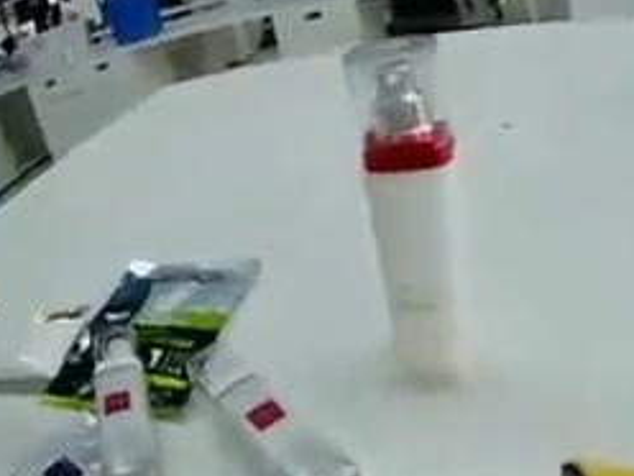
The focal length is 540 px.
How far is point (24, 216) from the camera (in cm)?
67.5
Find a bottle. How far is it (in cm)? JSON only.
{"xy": [407, 136], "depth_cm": 20.4}
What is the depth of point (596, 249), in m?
0.304
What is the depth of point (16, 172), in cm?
374.1
